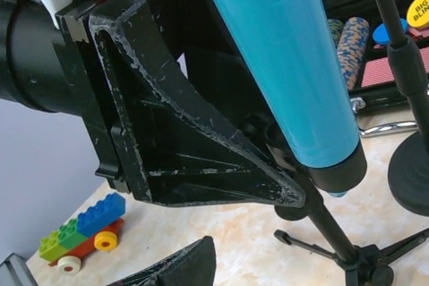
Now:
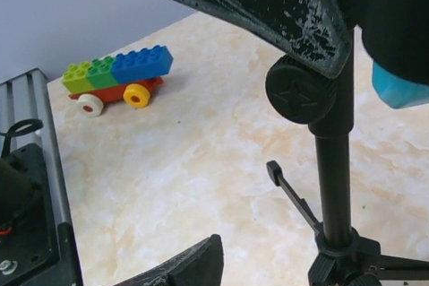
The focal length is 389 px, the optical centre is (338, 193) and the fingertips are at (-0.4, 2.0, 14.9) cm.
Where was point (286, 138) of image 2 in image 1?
[236, 225]
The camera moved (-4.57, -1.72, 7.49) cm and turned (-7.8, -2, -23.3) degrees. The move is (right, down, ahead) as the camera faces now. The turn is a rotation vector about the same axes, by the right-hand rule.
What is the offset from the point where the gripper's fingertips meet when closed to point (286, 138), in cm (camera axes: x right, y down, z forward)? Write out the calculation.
Same point in image 1: (236, 225)
Lens distortion: small
Corrected for the turn = (236, 225) rotated by (7.8, 2, 23.3) degrees = (256, 133)
Parallax in x = 256 - 286 = -30 px
Pixels from centre = 256 - 338 = -82 px
Depth = (focal length · move right - pixels from centre · move ahead) / parallax = (389 · (-4.57) - (-82) · 7.49) / (-30) = (-1777.73 - (-614.18)) / (-30) = -1163.55 / (-30) = 38.8 cm
Right of the camera = (x - centre x) · depth / focal length = (286 - 338) · 38.8 / 389 = -5.2 cm
Down from the camera = (y - centre y) · depth / focal length = (138 - 193) · 38.8 / 389 = -5.5 cm
Offset = (right, down, depth) - fingertips = (-5.2, -5.5, 38.8) - (-0.4, 2.0, 14.9) = (-4.8, -7.5, 23.9) cm
Between the fingers? no
